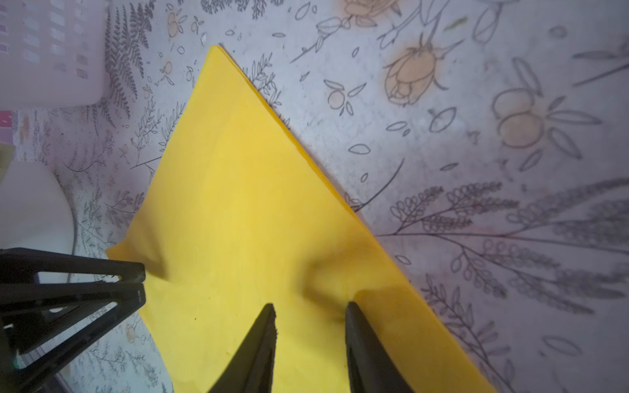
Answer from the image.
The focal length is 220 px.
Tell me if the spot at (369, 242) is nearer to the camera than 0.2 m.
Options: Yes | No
Yes

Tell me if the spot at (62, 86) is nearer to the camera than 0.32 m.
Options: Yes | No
Yes

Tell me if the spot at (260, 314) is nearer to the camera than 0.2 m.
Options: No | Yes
Yes

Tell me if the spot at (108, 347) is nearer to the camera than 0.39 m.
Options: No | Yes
Yes

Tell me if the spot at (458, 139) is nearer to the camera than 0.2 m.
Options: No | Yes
Yes

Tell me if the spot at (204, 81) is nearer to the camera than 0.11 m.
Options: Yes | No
No

